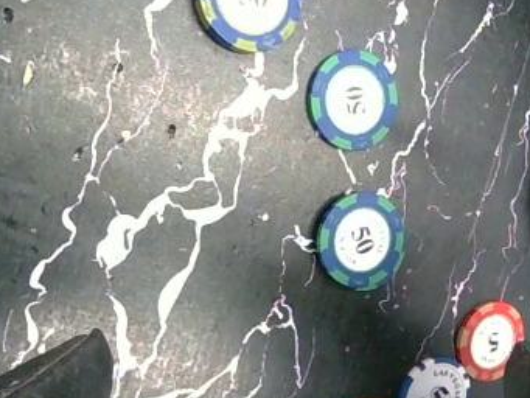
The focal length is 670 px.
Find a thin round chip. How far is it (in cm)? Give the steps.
Pixel: (355, 86)
Edge pixels: (352, 50), (352, 150)
Size in pixels = 150 − 50 = 100 px
Actual size ≈ 3.9 cm
Distance from the camera = focal length × actual size / size in pixels = 670 × 3.9 / 100 = 26.1 cm
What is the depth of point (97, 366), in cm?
14.3
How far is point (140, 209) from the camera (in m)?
0.244
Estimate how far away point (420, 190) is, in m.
0.296
